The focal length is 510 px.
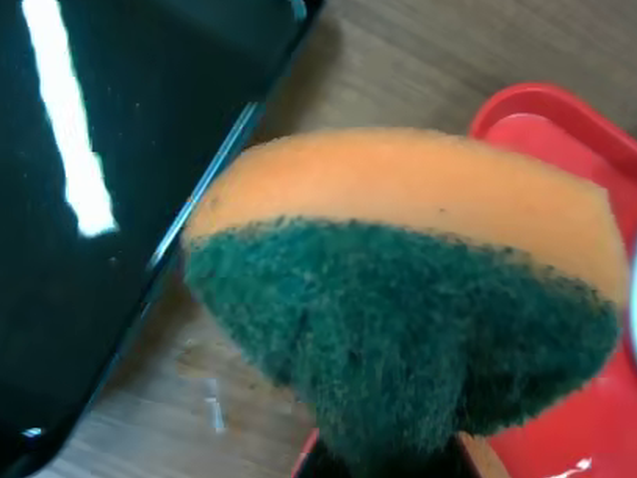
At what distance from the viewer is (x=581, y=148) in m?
0.297

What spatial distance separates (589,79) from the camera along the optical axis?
1.001 ft

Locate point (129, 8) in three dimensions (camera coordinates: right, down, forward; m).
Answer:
(-0.093, -0.115, 0.267)

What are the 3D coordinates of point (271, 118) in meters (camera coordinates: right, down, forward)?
(-0.024, -0.064, 0.277)

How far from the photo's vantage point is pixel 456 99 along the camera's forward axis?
292mm

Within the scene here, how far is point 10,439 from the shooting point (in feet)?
0.804

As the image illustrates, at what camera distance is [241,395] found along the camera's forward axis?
266 mm

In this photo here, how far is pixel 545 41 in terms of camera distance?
30.2 cm

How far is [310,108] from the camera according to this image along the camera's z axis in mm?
280

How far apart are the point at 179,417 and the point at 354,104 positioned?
0.612ft

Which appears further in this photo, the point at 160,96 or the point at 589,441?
the point at 589,441

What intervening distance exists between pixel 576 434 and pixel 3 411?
0.299 m

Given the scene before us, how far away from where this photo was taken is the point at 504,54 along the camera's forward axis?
0.298m

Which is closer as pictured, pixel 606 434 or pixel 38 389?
pixel 38 389

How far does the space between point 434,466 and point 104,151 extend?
0.241 metres

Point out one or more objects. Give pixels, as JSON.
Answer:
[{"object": "sponge", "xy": [407, 296]}]

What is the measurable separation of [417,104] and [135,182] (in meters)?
0.156

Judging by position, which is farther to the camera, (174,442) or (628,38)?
(628,38)
